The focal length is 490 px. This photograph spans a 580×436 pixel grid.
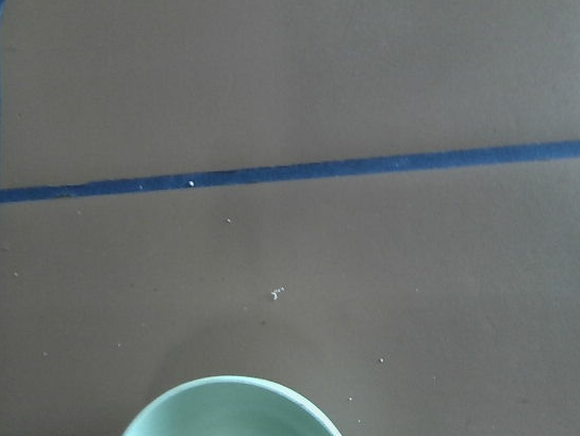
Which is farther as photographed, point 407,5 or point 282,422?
point 407,5

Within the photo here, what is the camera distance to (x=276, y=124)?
0.312 m

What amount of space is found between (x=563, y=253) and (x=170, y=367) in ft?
0.794

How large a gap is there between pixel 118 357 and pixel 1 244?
0.117m

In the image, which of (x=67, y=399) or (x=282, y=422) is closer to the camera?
(x=282, y=422)

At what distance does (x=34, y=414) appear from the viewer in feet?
1.058

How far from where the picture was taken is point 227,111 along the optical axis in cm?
31.9

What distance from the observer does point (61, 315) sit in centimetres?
32.6

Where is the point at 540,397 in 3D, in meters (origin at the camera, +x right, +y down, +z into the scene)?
(0.138, 0.098, 0.268)

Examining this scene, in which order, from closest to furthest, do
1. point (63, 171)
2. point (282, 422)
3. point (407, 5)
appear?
point (282, 422)
point (407, 5)
point (63, 171)

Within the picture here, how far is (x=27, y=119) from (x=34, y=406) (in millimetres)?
196

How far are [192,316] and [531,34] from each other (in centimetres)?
26.4

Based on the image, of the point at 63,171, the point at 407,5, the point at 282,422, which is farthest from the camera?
the point at 63,171

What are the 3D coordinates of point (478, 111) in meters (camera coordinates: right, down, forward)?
(0.110, -0.062, 0.290)

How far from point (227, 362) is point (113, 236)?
11.2 centimetres

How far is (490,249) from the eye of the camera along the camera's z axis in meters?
0.281

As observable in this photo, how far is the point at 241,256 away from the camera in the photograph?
0.308 metres

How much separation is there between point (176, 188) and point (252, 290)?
8.4 cm

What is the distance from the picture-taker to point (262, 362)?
298 millimetres

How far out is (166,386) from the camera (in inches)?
12.12

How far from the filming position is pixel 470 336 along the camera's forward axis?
278mm

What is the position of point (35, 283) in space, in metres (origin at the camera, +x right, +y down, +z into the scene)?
(-0.172, 0.044, 0.332)

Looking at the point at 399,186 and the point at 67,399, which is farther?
the point at 67,399
